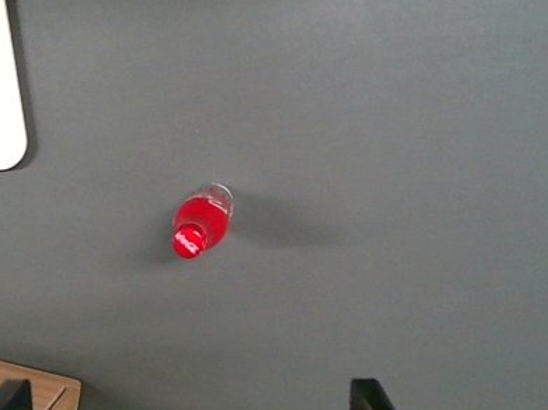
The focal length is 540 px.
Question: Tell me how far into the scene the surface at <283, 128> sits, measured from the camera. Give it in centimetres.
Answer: Roughly 61.1 centimetres

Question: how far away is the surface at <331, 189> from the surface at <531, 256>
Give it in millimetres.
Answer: Roughly 244 millimetres

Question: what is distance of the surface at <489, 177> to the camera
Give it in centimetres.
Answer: Roughly 63.2 centimetres

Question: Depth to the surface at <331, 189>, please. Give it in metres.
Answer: Roughly 0.626 metres

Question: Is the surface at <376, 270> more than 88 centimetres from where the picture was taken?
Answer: No

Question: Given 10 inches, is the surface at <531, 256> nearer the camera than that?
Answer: No

